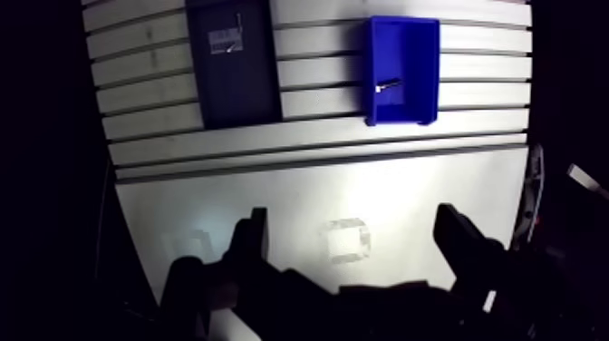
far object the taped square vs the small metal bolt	the taped square
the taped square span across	8.5 cm
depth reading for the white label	50.1 cm
